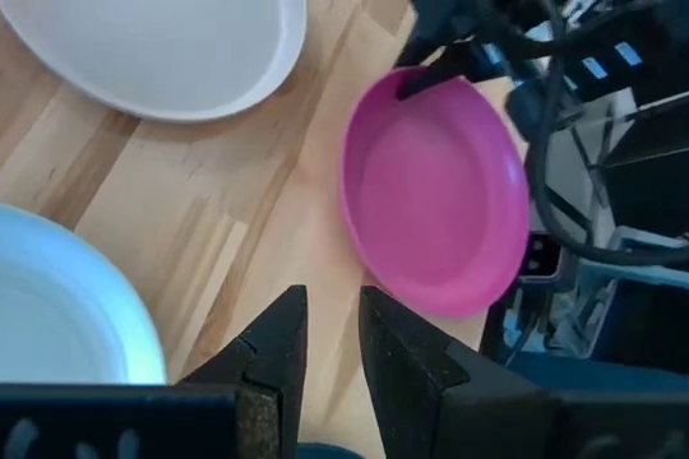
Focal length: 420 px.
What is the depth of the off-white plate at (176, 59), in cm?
24.9
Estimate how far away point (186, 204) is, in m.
0.253
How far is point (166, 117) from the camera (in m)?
0.239
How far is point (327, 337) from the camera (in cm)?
28.6
